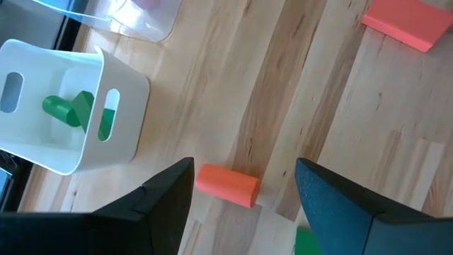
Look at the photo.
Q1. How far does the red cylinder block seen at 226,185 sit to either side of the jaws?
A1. left 1.2cm

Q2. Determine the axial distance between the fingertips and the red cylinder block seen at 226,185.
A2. roughly 9.7cm

